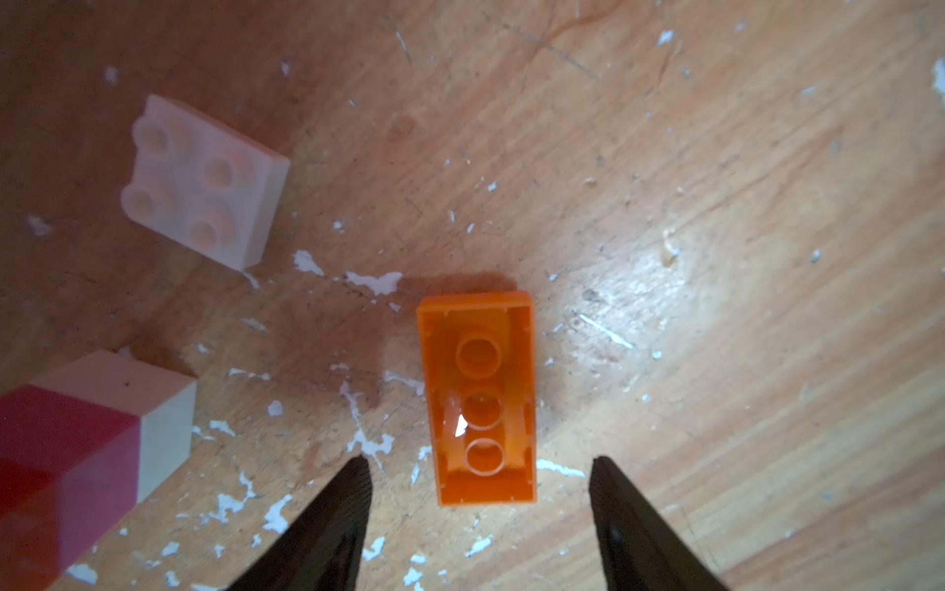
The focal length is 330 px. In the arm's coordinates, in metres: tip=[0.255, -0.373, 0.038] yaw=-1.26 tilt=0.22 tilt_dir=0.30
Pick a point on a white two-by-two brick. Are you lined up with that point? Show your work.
White two-by-two brick: pixel (204, 183)
Going straight down, the gripper lands at: (478, 458)
Error right in the picture ≈ -0.069 m
Error up in the picture ≈ 0.075 m
Picture right, in the arm's axes = (cos(yaw), sin(yaw)) = (cos(-1.26), sin(-1.26)) = (0.306, -0.952)
Picture up, in the arm's axes = (-sin(yaw), cos(yaw)) = (0.952, 0.306)
Move = error right · picture right + error up · picture up = -0.069 · (0.306, -0.952) + 0.075 · (0.952, 0.306) = (0.050, 0.089) m
Target = tip + move = (0.255, -0.373) + (0.050, 0.089) = (0.305, -0.284) m
Length of the move = √(0.050² + 0.089²) = 0.102 m
Lined up (within 0.02 m)? 0.102 ≥ 0.02, so no
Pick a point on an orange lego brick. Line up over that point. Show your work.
Orange lego brick: pixel (478, 398)
Going straight down, the gripper lands at: (478, 458)
Error right in the picture ≈ 0.000 m
Error up in the picture ≈ 0.018 m
Picture right, in the arm's axes = (cos(yaw), sin(yaw)) = (cos(-1.26), sin(-1.26)) = (0.306, -0.952)
Picture up, in the arm's axes = (-sin(yaw), cos(yaw)) = (0.952, 0.306)
Move = error right · picture right + error up · picture up = 0.000 · (0.306, -0.952) + 0.018 · (0.952, 0.306) = (0.017, 0.006) m
Target = tip + move = (0.255, -0.373) + (0.017, 0.006) = (0.272, -0.367) m
Length of the move = √(0.017² + 0.006²) = 0.018 m
Already lined up (within 0.02 m)? 0.018 < 0.02, so yes
